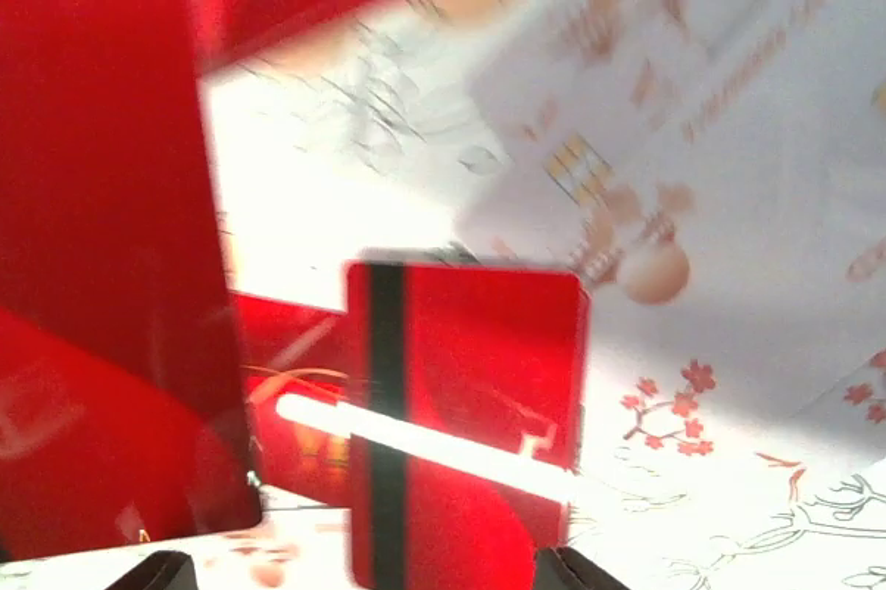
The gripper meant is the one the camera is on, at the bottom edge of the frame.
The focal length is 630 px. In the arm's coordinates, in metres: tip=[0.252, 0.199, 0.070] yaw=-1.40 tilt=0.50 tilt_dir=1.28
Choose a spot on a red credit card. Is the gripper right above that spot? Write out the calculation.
Red credit card: at (467, 334)
Spot straight below the gripper: (487, 453)
Offset right in the picture: about -0.005 m
Offset up in the picture: about 0.028 m
Picture right, in the arm's axes = (cos(yaw), sin(yaw)) = (cos(-1.40), sin(-1.40)) = (0.170, -0.985)
Picture up, in the arm's axes = (-sin(yaw), cos(yaw)) = (0.985, 0.170)
Move = offset right * picture right + offset up * picture up = -0.005 * (0.170, -0.985) + 0.028 * (0.985, 0.170) = (0.027, 0.010) m
New position = tip + move = (0.252, 0.199) + (0.027, 0.010) = (0.279, 0.209) m
Distance to move = sqrt(0.027^2 + 0.010^2) = 0.029 m
Lined up (within 0.02 m)? 0.029 >= 0.02, so no
